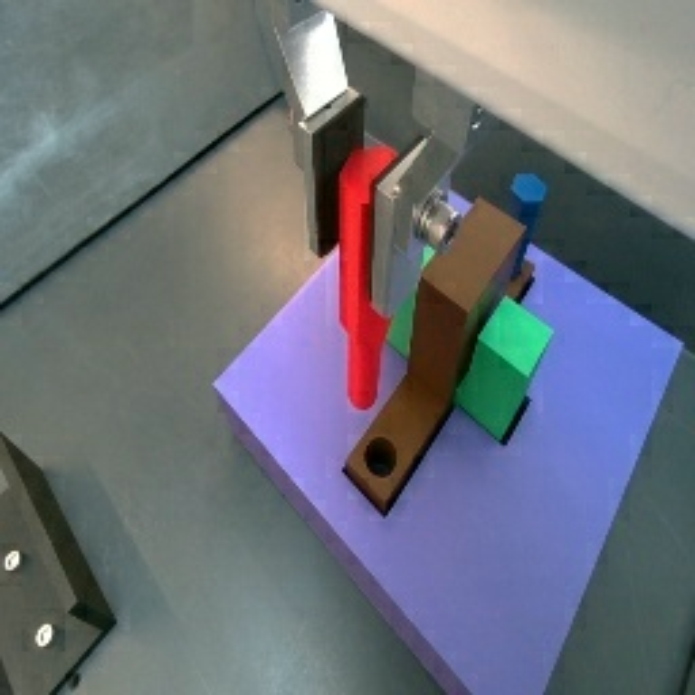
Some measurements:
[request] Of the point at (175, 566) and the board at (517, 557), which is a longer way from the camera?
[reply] the point at (175, 566)
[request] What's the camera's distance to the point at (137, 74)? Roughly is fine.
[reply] 454 millimeters
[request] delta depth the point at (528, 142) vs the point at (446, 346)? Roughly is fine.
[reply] 150 millimeters
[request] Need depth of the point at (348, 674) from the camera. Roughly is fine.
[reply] 257 millimeters
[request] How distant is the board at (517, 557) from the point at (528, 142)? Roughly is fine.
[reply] 282 millimeters
